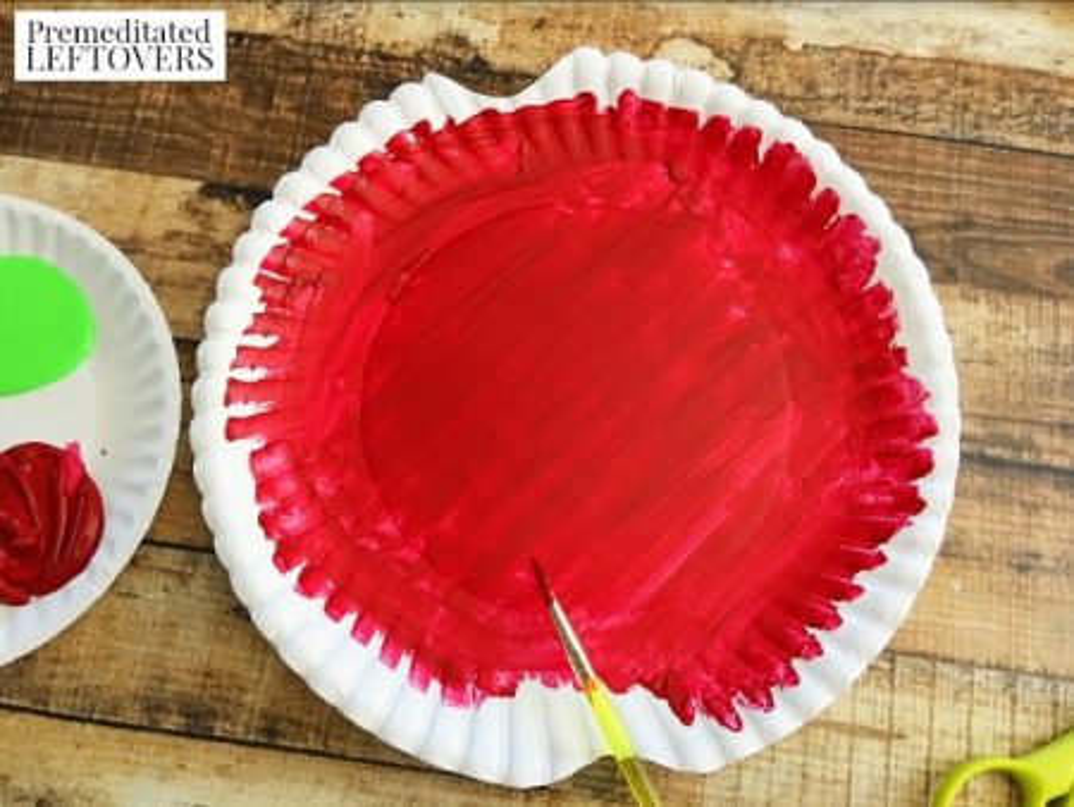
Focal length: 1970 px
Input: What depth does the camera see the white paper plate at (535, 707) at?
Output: 58.9 cm
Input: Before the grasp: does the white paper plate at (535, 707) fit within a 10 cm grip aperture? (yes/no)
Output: no
